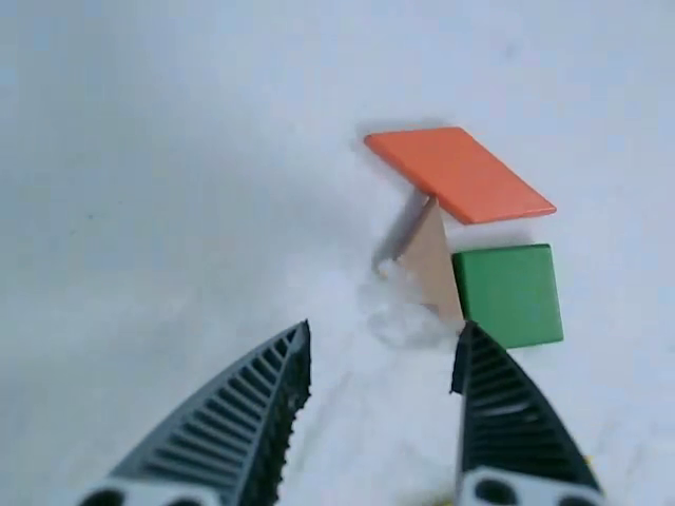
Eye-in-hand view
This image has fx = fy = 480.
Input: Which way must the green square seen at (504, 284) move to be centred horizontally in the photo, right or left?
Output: left
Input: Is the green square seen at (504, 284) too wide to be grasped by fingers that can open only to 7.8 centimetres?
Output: No.
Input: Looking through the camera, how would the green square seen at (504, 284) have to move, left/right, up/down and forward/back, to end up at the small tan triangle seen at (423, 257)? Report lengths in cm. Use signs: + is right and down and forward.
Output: -3.0, -1.0, -0.2
